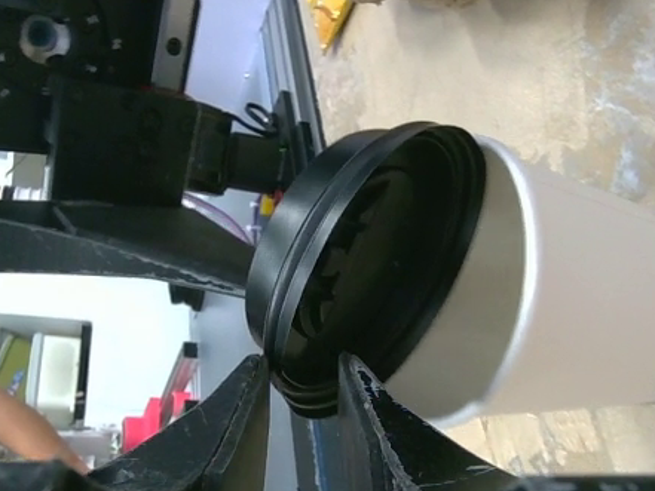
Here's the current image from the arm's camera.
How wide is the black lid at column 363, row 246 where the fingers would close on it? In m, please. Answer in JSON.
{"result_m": 0.050}
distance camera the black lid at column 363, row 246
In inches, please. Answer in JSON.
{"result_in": 5.7}
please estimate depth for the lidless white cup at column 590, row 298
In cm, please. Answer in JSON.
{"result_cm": 14.2}
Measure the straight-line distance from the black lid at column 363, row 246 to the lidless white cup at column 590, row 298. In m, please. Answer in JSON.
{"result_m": 0.057}
